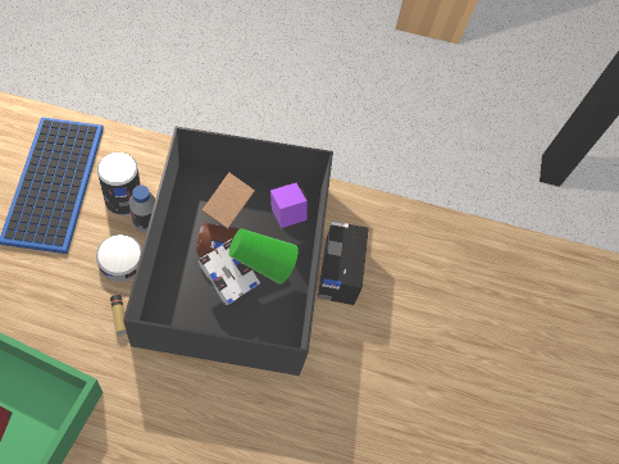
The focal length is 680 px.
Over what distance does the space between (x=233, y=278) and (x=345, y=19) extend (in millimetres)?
1734

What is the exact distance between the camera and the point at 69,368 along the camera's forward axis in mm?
1045

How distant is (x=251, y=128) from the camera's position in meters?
2.320

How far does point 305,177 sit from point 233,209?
0.215 metres

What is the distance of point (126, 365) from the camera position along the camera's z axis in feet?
3.728

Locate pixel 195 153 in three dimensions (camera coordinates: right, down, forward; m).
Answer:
(-0.225, -0.155, 1.316)

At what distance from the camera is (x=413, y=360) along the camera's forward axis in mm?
1216

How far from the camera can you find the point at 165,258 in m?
1.247

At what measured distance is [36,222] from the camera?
1232 mm

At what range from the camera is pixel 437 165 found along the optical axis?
2.340m

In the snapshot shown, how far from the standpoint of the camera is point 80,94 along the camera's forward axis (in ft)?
7.549

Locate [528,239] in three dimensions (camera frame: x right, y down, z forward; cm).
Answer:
(42.5, 1.5, 137.9)
